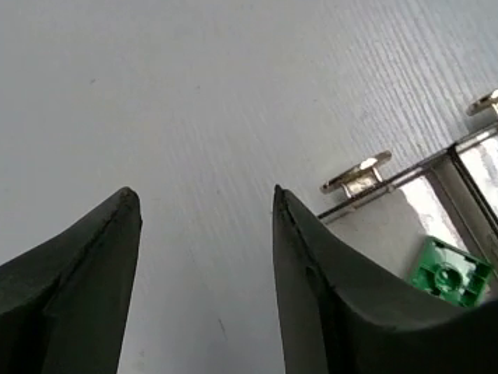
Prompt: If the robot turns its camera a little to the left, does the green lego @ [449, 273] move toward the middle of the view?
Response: no

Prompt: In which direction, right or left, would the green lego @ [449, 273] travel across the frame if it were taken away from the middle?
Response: right

